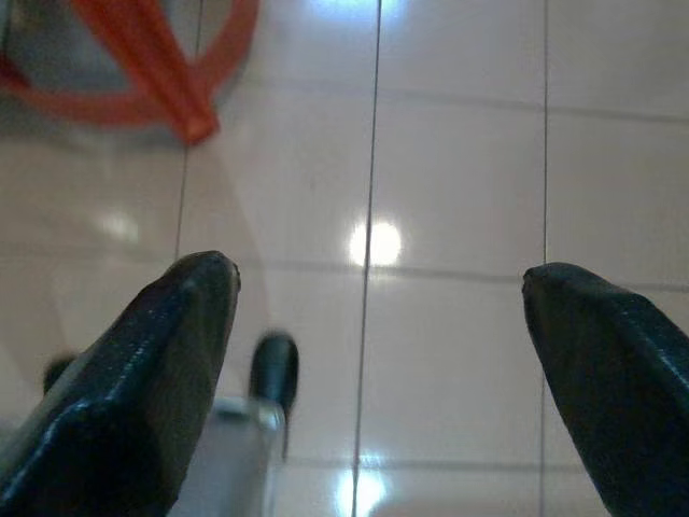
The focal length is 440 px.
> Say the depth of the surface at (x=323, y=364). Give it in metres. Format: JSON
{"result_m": 0.656}
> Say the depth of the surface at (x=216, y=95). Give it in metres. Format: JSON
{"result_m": 0.680}
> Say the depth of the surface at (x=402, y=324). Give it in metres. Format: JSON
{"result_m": 0.675}
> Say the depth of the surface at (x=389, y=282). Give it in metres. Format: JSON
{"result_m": 0.682}
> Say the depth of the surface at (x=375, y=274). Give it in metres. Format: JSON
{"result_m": 0.682}
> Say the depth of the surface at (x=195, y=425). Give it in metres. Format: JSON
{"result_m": 0.077}
